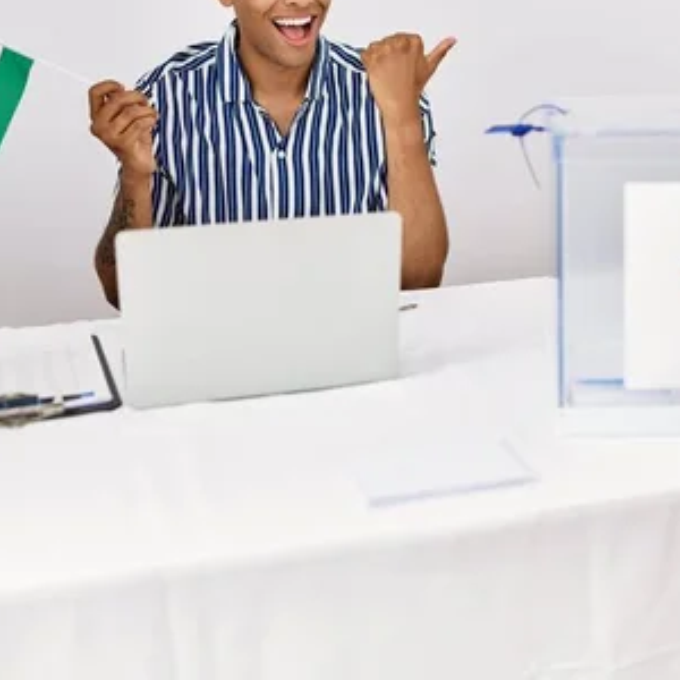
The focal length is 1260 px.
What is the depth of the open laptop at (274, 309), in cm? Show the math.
Edges: (120, 318), (400, 298)
Physical size ≈ 27.1 cm
Size in the image = √((400 − 120)² + (318 − 298)²) = 281 px
Depth = focal length × physical size / size in the image = 1260 × 27.1 / 281 = 121.5 cm
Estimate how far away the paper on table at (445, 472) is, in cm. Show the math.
Edges: (359, 482), (521, 456)
Physical size ≈ 13.9 cm
Size in the image = √((521 − 359)² + (482 − 456)²) = 164 px
Depth = focal length × physical size / size in the image = 1260 × 13.9 / 164 = 106.8 cm
